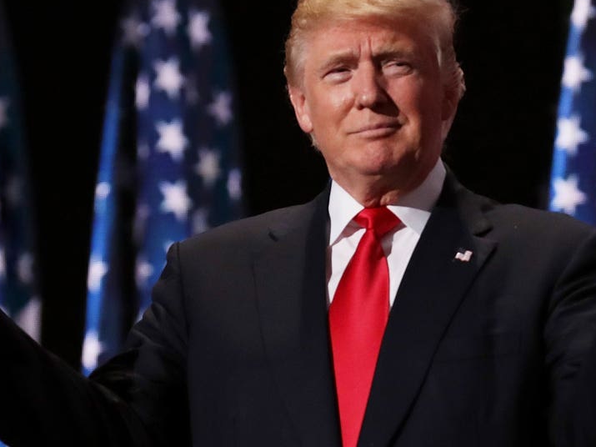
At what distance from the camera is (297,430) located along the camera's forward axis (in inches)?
113

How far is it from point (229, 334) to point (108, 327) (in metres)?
5.02

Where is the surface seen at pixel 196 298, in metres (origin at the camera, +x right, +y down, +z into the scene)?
(-0.14, 0.11, 3.25)

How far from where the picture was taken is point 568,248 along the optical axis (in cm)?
302

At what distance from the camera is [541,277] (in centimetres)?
296

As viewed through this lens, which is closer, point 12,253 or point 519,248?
point 519,248

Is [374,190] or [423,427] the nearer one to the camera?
[423,427]

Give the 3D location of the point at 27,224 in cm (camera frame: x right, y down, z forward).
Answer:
(-97, 0, 829)

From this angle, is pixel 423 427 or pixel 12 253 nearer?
pixel 423 427

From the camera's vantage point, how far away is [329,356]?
9.63 ft

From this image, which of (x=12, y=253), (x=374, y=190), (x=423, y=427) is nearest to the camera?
(x=423, y=427)

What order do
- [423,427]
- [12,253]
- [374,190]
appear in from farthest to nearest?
[12,253] > [374,190] > [423,427]

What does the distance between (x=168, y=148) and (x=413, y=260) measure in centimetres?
546

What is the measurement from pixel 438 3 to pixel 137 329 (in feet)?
2.13

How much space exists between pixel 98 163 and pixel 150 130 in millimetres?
265

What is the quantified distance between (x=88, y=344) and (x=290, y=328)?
16.6ft

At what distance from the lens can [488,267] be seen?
3017mm

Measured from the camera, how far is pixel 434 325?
9.43ft

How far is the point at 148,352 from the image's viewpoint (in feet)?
10.8

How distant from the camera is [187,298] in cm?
329

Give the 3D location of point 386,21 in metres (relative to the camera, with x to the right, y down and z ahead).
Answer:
(0.13, -0.29, 3.27)

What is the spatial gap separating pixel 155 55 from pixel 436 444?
19.5 feet

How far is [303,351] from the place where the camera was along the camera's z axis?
9.69ft
